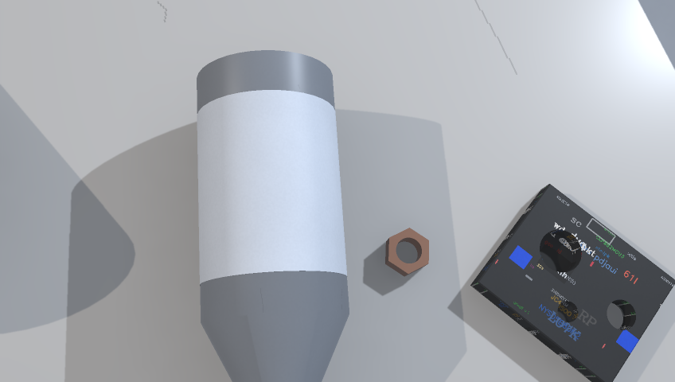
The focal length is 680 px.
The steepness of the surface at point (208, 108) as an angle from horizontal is 52°.
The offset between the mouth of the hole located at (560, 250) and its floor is 0.8 centimeters.
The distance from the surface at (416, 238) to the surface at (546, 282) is 5.4 centimeters.
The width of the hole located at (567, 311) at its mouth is 0.8 centimeters.
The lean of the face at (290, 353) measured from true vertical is 61°.
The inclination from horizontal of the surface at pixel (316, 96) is 43°.
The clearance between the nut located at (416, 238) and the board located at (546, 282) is 2.0 centimeters.
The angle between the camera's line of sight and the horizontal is 74°.
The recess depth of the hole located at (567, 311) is 0.4 centimeters.
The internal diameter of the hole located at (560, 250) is 1.7 centimeters.
